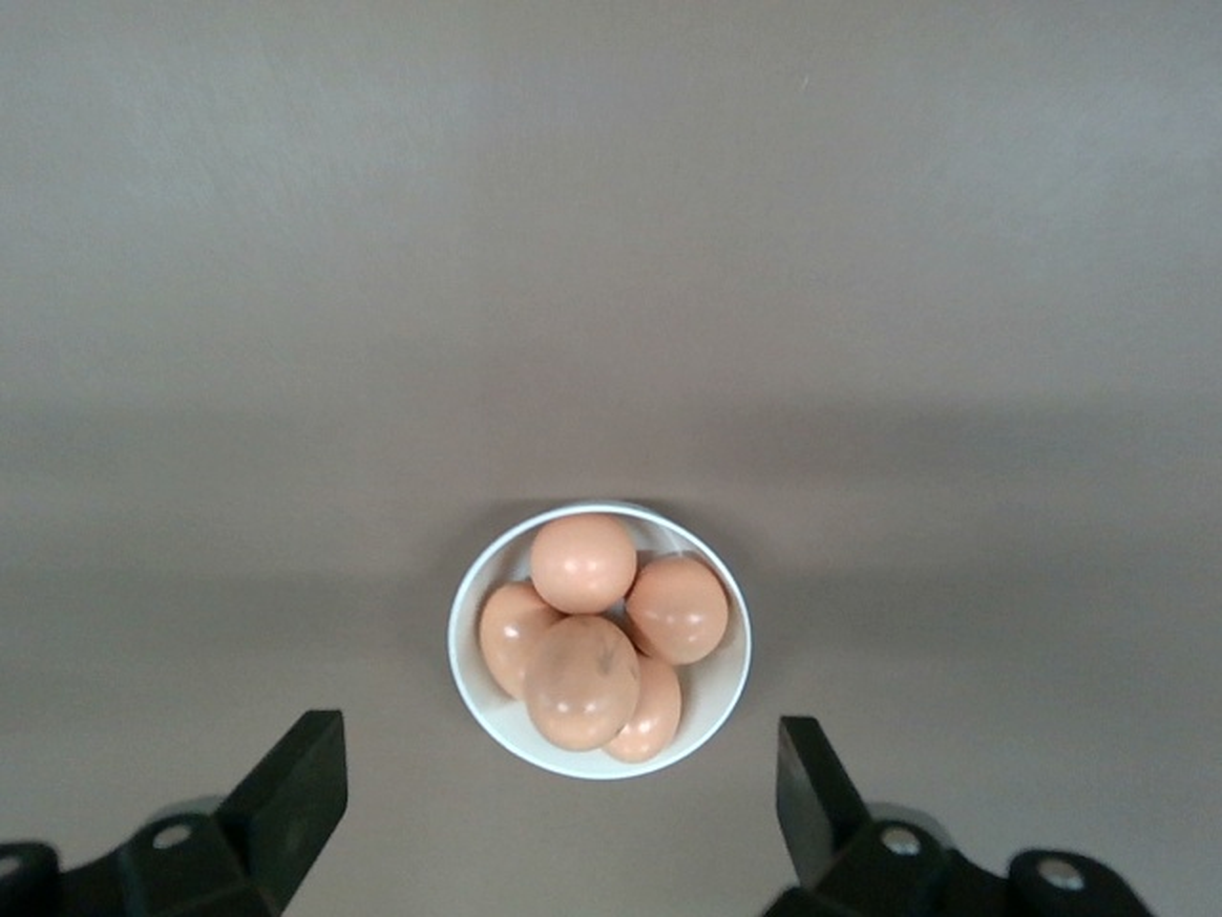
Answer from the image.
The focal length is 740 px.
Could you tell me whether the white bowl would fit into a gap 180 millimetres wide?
Yes
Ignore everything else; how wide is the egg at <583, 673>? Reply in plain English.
40 millimetres, roughly.
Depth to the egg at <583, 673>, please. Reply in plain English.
Around 253 millimetres.
